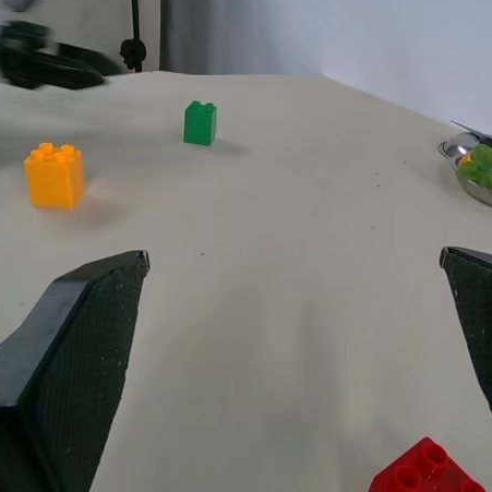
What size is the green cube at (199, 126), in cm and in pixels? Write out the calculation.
Physical size ≈ 4.4 cm
Endpoints: (198, 144), (201, 103)
Apparent size = √((201 − 198)² + (144 − 103)²) = 41 px
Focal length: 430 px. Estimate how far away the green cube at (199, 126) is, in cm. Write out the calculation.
Depth = focal length × physical size ÷ apparent size = 430 × 4.4 ÷ 41 = 46.1 cm
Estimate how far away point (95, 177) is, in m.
0.38
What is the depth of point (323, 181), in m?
0.45
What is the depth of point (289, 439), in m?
0.19
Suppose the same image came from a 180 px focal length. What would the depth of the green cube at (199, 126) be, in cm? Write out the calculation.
Depth = focal length × physical size ÷ apparent size = 180 × 4.4 ÷ 41 = 19.3 cm
